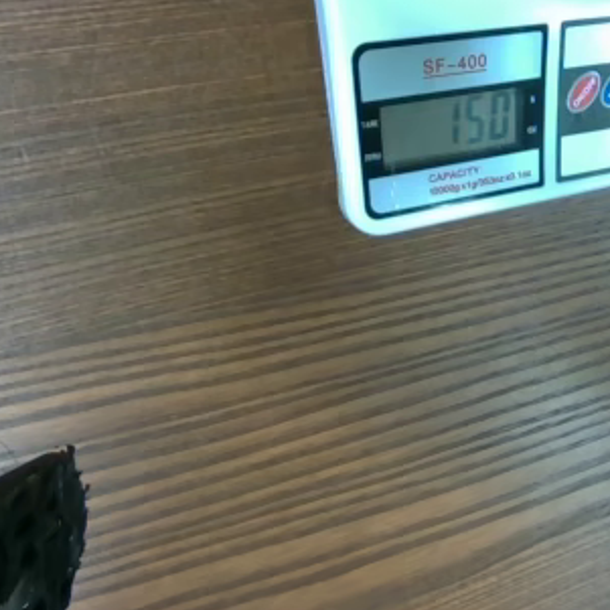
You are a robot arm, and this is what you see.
**Please work out how wide the display @ (440,128) is.**
20 millimeters

**Range to the display @ (440,128)?**
213 millimeters

**What distance separates the scale @ (521,47) from the camera?**
213 millimeters

